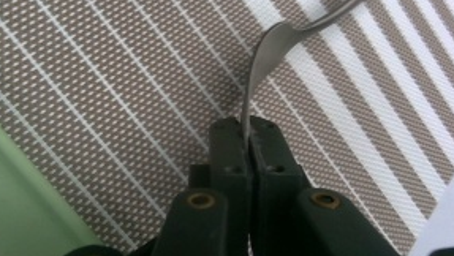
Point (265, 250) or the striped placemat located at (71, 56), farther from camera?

striped placemat located at (71, 56)

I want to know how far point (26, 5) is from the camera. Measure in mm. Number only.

97

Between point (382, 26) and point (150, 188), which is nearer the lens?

point (150, 188)

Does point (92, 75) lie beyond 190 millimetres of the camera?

Nope.

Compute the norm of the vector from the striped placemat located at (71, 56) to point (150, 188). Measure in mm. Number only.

47

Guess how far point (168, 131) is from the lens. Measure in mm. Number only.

112

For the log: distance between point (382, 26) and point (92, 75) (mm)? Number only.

135

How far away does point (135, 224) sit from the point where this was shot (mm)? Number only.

103

